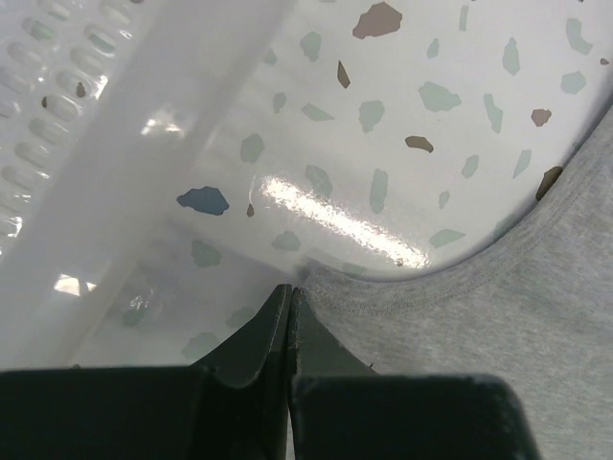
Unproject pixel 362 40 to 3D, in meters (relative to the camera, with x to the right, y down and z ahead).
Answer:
(0.021, -0.080, 0.154)

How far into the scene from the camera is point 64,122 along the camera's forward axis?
13.3 cm

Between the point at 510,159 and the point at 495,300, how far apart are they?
6.9 cm

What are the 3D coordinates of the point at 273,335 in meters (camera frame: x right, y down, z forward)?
(-0.010, 0.026, 0.094)

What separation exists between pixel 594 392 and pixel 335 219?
0.599ft

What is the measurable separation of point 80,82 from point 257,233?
8.4 cm

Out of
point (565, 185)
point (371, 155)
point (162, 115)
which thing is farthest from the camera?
point (565, 185)

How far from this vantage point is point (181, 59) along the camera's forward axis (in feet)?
0.460

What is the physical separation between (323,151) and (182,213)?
6.3cm

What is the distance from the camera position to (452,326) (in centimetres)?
18.3

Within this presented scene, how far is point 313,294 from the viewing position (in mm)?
165

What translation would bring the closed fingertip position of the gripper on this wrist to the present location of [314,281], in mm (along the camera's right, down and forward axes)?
(9, -3, 16)

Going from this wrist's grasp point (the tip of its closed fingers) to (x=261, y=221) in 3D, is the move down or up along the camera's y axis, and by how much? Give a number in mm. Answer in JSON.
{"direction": "up", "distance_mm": 29}

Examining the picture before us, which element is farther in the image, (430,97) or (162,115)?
(430,97)

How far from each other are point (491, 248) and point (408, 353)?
0.065m

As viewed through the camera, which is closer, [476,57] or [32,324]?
[32,324]

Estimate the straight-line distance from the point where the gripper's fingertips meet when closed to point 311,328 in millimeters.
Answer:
50

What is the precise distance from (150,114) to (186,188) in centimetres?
3.0

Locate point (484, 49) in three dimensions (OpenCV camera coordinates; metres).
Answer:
(0.077, -0.082, 0.166)

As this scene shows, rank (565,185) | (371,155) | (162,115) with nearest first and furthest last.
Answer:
(162,115)
(371,155)
(565,185)

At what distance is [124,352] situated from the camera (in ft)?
0.500

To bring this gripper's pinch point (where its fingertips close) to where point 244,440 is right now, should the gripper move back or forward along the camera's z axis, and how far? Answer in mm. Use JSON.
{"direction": "back", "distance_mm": 93}

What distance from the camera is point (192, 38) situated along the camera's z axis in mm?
140

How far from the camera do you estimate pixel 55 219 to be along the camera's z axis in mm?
139

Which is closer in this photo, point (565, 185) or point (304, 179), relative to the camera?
point (304, 179)

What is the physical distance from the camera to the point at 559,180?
0.602 feet

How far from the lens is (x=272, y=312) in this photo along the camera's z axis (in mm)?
111
